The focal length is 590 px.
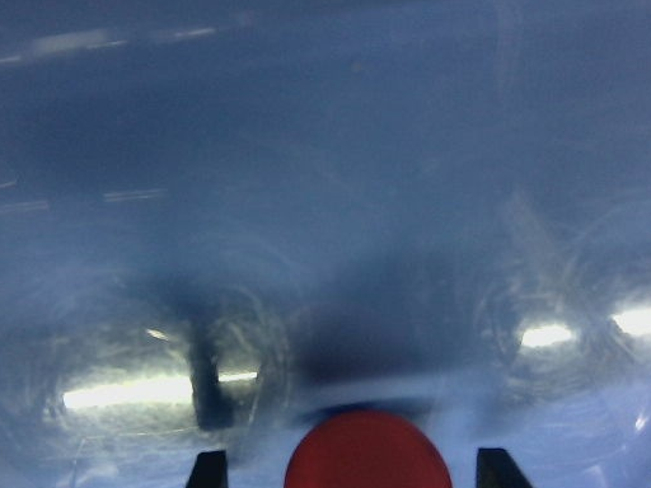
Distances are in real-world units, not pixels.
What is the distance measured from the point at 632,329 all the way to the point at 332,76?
10.4 centimetres

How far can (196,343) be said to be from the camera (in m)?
0.127

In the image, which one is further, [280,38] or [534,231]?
[534,231]

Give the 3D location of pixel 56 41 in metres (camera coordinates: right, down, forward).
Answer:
(-0.037, -0.028, 0.081)

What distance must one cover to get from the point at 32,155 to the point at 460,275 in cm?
8.4

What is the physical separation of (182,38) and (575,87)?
6.3cm

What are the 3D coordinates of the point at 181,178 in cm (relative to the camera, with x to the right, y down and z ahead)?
(-2.4, -1.1, 9.9)

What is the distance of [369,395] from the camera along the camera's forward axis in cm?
15.0

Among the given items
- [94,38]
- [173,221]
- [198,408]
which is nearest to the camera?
[94,38]

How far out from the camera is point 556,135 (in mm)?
104

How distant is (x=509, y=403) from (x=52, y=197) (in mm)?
126

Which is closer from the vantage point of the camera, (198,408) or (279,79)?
(279,79)

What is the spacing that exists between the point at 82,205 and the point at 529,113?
0.077 metres

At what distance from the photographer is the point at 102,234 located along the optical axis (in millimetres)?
104

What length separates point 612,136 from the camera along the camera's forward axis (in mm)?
106

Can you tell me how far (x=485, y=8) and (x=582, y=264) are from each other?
6.4 cm

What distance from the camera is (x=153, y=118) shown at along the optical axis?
0.091m

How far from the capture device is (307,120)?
95mm

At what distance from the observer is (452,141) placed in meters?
0.102

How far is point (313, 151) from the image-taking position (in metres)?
0.099

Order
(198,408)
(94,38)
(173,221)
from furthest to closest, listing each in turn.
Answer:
(198,408) > (173,221) > (94,38)

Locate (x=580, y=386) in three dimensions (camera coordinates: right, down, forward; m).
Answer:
(0.069, 0.039, 0.161)
